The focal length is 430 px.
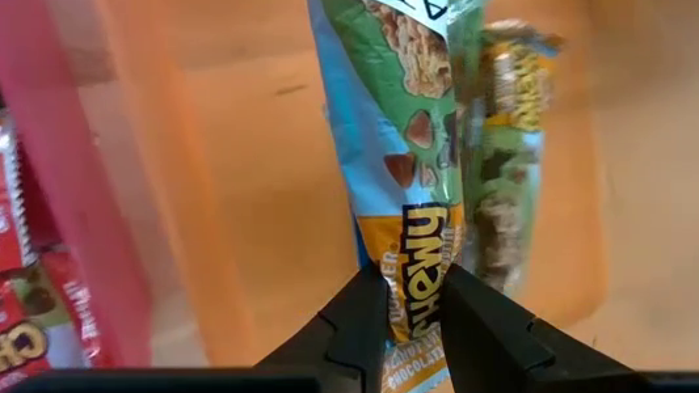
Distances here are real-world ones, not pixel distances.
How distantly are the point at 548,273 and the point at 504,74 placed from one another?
104mm

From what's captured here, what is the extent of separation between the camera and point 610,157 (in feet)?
0.673

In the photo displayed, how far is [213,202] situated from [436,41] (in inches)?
3.85

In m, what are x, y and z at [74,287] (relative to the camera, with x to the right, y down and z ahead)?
(-0.077, 0.026, 0.124)

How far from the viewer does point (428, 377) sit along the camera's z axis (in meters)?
0.097

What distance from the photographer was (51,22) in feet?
0.441

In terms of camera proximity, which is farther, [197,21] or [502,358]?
[197,21]

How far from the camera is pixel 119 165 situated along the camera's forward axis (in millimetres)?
143

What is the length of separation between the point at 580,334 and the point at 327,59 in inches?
7.91

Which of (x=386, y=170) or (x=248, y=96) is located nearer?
(x=386, y=170)

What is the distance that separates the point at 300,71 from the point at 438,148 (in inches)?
3.34

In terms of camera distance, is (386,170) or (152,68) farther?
(152,68)

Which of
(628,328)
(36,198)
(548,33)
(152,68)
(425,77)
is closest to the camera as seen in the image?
(425,77)

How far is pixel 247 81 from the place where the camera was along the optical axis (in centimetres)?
15.2

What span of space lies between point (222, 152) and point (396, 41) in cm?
8.7

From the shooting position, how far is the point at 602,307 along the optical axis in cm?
21.3

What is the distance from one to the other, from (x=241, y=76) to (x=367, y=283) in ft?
0.313

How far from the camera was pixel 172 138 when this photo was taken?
147 millimetres

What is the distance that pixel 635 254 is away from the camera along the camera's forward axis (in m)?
0.216

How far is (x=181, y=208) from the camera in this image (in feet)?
0.491

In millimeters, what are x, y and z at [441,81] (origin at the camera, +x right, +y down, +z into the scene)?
(20, -24, 89)

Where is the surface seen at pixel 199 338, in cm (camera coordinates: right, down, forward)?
(-5.3, 5.1, 15.5)

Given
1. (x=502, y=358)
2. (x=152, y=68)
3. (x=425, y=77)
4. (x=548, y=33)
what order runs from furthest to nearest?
(x=548, y=33), (x=152, y=68), (x=425, y=77), (x=502, y=358)
